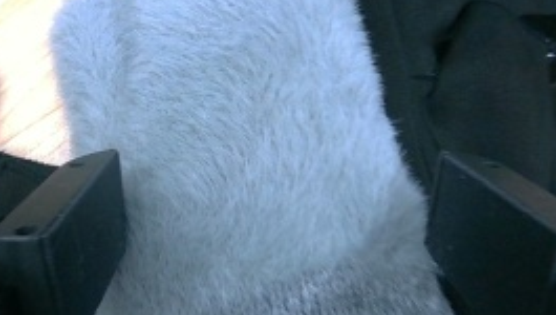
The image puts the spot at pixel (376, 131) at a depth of 132 mm.
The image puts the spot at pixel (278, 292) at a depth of 105 mm.
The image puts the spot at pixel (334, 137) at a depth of 130 mm.
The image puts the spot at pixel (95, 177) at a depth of 87 mm.
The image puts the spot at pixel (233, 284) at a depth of 105 mm.
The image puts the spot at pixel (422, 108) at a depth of 141 mm.
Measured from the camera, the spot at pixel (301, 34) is 149 mm away.
